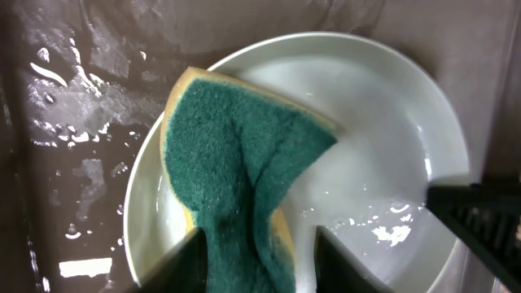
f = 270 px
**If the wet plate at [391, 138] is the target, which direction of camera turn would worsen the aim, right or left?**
Left

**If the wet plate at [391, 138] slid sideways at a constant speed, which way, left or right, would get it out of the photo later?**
Left

